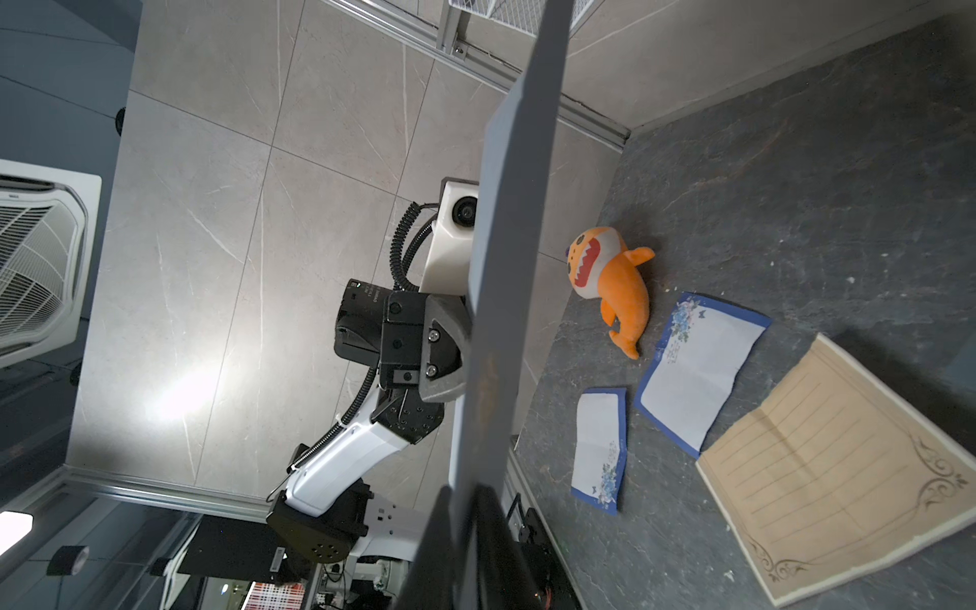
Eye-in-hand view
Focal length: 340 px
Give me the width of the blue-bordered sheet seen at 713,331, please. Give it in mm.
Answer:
107 millimeters
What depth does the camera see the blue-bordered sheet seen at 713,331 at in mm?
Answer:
417 millimeters
